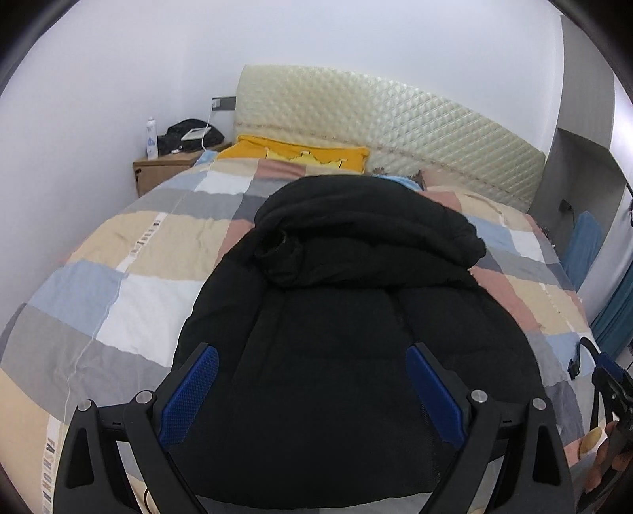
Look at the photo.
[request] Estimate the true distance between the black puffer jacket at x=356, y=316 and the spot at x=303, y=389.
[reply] about 0.134 meters
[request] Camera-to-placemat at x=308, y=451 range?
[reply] not visible
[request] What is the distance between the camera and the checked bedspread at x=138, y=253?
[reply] about 0.419 meters
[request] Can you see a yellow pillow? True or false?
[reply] true
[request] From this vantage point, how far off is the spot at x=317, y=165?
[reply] about 0.825 meters
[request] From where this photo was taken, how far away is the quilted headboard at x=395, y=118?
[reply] about 0.927 meters
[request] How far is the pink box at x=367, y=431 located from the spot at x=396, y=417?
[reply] pink box not found
